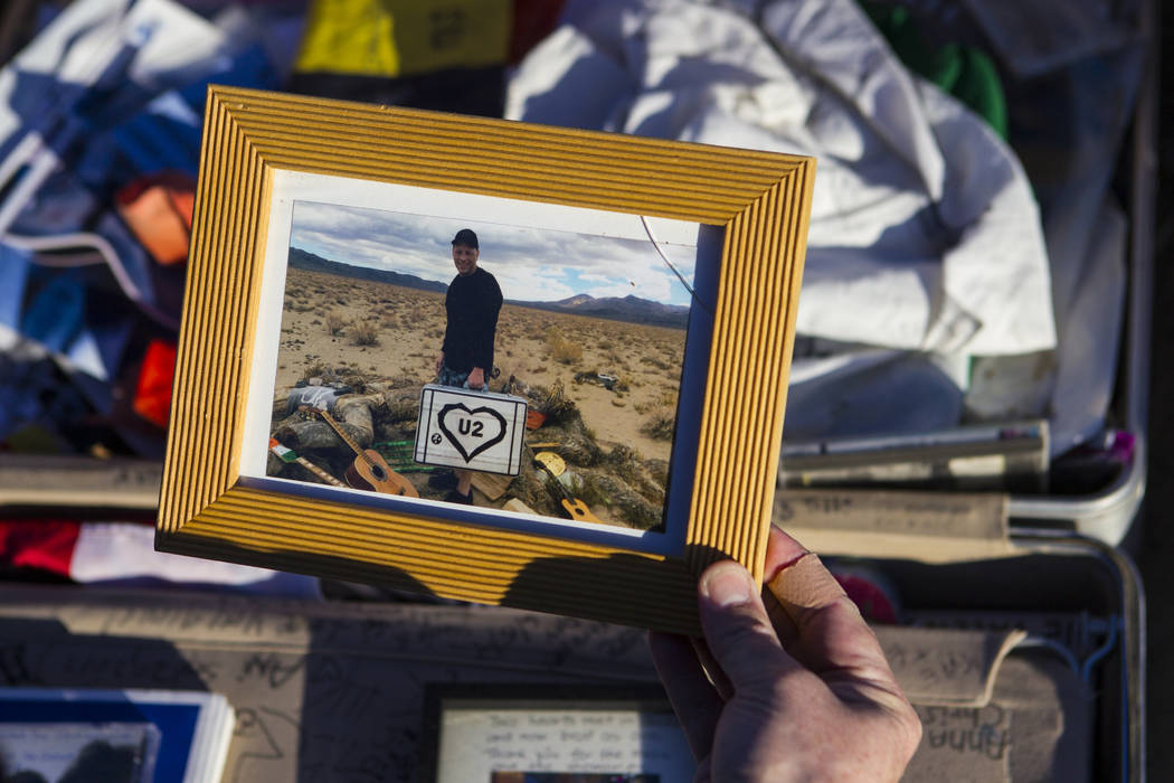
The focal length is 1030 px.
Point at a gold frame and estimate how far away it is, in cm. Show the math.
Pixel: (494, 171)
Edges: (180, 340), (785, 359)
Apparent size = √((785 - 180)² + (359 - 340)²) = 605 px
Real size ≈ 20.0 cm
Distance from the camera = focal length × real size / apparent size = 1030 × 20.0 / 605 = 34.0 cm
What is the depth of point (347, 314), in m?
0.355
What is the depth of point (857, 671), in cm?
34.8
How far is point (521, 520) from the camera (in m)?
0.347
